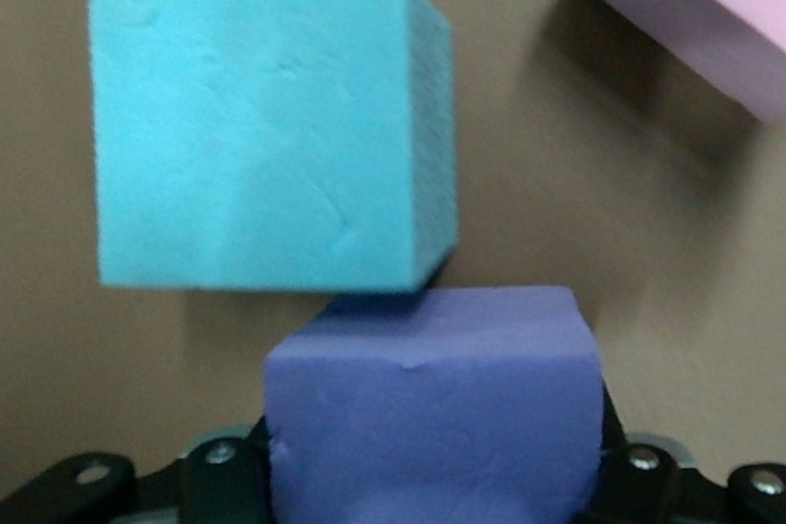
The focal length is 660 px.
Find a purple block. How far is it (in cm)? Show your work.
Pixel: (436, 418)
Endpoints: (269, 426), (600, 426)
Apparent size = 600 − 269 = 331 px
True size ≈ 5.8 cm
Depth = focal length × true size ÷ apparent size = 660 × 5.8 ÷ 331 = 11.6 cm
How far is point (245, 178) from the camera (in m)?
0.121
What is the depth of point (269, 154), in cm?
12.1
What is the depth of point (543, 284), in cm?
17.6
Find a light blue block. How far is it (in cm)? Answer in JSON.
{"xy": [274, 105], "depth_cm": 12.0}
